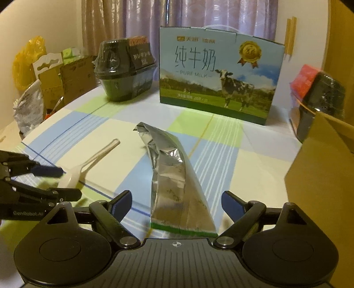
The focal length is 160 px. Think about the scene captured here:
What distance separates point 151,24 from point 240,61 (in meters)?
1.114

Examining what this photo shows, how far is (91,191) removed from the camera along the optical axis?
0.208 m

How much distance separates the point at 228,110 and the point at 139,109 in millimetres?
209

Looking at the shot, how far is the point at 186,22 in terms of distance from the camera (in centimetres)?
92.4

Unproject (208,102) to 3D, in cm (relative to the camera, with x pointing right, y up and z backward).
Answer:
(7.8, 11.9, -36.3)

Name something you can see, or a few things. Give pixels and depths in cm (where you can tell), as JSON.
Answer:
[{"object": "cardboard box", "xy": [323, 168]}, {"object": "silver foil pouch", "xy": [174, 177]}, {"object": "spoon", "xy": [74, 175], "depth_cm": 21.2}]

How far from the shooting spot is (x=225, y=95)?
33.8 cm

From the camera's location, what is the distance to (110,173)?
0.772ft

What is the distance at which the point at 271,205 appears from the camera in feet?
0.639

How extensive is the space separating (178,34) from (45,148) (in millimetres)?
369

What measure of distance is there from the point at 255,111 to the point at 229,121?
0.069m

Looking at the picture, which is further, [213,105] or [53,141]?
[213,105]

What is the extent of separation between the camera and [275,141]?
303 mm

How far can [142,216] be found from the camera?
0.612ft

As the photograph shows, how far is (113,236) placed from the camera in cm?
6.0

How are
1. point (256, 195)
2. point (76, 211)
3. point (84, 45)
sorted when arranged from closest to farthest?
point (76, 211), point (256, 195), point (84, 45)

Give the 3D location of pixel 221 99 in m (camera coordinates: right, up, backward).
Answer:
(0.104, 0.124, -0.348)

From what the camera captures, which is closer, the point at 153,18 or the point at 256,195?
the point at 256,195
